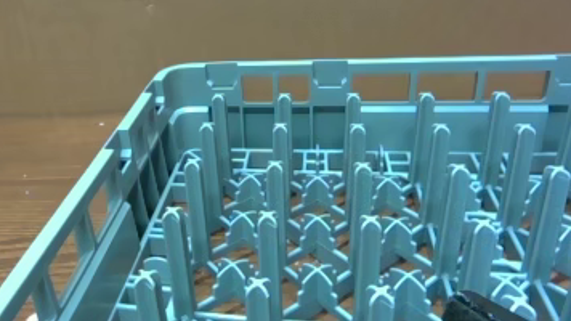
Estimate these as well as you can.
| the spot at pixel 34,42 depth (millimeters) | 577 |
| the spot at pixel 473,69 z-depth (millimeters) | 444 |
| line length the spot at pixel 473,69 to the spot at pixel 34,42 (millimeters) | 472 |
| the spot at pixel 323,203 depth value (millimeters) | 438 |
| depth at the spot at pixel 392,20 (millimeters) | 584 |
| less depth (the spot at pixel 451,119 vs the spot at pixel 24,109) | spot at pixel 451,119 |
